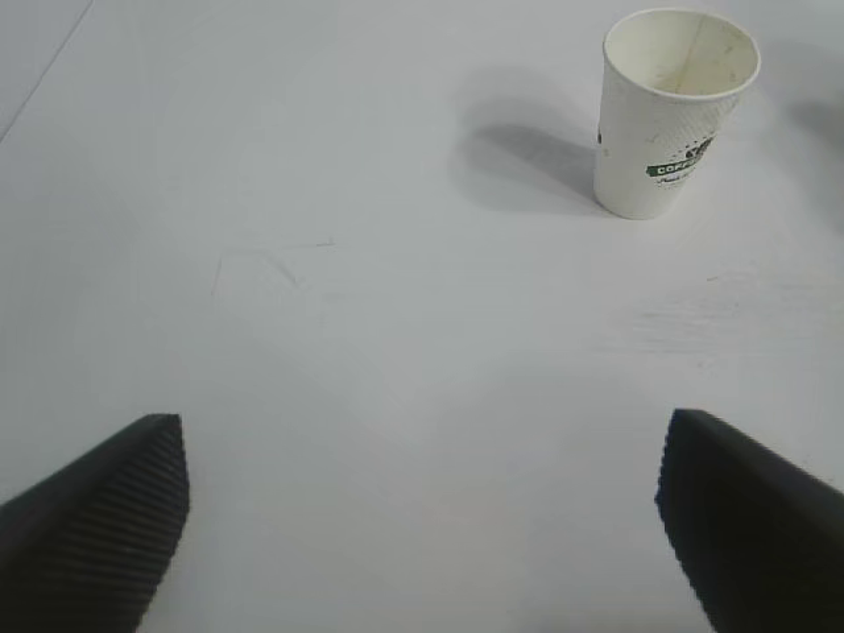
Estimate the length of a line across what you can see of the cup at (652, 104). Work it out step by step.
True span ≈ 7.1 cm
Edges: (605, 73), (710, 143)
Span in pixels = √((710 − 605)² + (143 − 73)²) = 126 px
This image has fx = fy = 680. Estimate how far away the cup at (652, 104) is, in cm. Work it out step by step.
Depth = focal length × true span ÷ span in pixels = 680 × 7.1 ÷ 126 = 38.3 cm
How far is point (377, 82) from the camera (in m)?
0.52
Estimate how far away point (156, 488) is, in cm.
10.9
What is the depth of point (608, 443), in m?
0.36
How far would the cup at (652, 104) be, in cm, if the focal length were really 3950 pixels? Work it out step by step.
Depth = focal length × true span ÷ span in pixels = 3950 × 7.1 ÷ 126 = 222.6 cm
